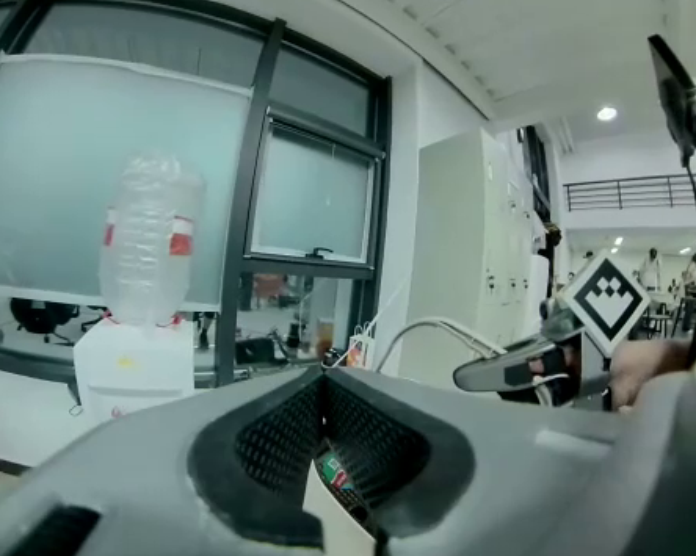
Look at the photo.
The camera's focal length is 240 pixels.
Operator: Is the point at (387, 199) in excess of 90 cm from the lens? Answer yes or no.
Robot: Yes
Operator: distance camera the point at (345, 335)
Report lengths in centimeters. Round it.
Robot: 180 cm
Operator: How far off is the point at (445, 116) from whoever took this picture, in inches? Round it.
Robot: 61 in
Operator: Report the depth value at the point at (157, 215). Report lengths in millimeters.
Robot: 442 mm
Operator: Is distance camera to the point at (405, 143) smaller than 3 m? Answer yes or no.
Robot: Yes
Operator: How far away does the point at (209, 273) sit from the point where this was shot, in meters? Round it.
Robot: 1.05 m
